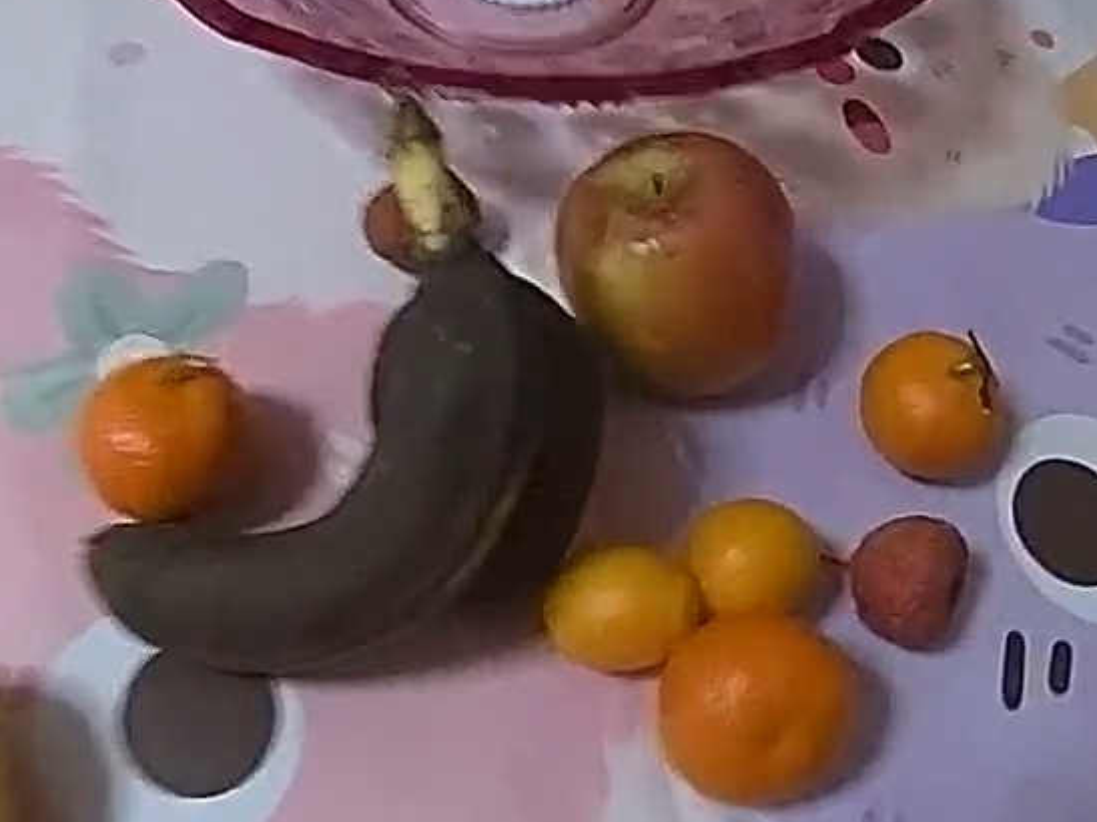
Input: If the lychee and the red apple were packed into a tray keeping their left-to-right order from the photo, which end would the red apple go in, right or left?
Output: left
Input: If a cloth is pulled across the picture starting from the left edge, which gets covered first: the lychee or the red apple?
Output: the red apple
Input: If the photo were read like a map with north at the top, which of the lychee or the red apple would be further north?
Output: the red apple
